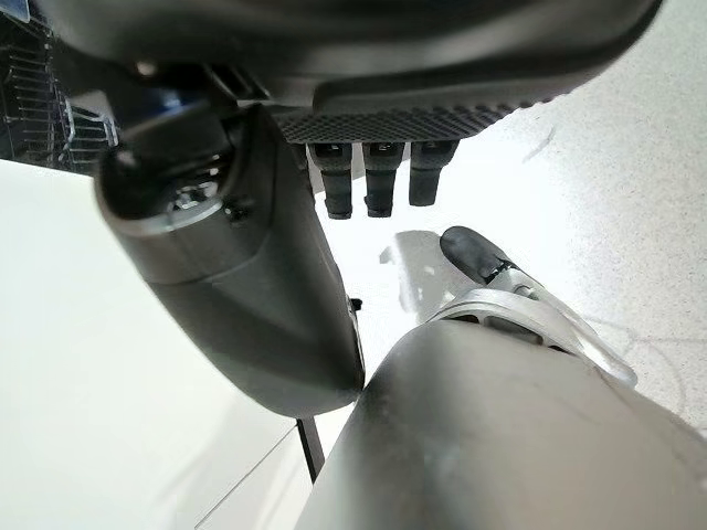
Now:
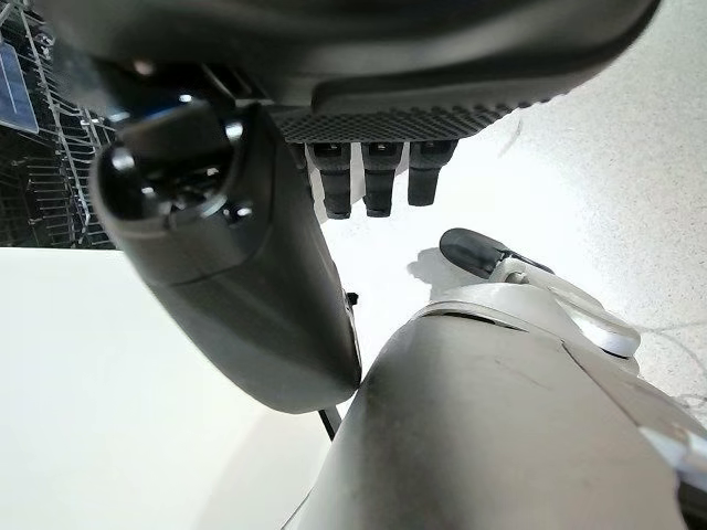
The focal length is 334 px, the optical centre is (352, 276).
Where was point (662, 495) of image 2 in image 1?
out of view
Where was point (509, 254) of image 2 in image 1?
[509, 264]
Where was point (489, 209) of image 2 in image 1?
[502, 215]
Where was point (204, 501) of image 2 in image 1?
[161, 463]
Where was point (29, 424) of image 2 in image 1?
out of view
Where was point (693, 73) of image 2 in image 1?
out of view
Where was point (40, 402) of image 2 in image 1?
out of view
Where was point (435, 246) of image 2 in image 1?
[439, 242]
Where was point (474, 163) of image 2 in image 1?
[498, 165]
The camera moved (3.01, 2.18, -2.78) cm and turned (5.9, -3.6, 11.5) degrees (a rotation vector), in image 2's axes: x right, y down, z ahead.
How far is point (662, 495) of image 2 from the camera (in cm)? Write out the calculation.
In image 1: out of view, so can't triangulate
Estimated depth ≈ 5.6 cm
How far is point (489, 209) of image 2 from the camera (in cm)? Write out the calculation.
In image 1: (502, 215)
Lens distortion: small
Corrected for the turn = (502, 215) rotated by (-5.9, 3.6, -11.5) degrees = (513, 218)
Parallax in x = 513 - 489 = 24 px
Pixels from centre = 513 - 352 = 161 px
Depth = (focal length · move right - pixels from centre · move ahead) / parallax = (334 · 3.01 - 161 · (-2.78)) / 24 = (1005.34 - (-447.58)) / 24 = 1452.92 / 24 = 60.5 cm
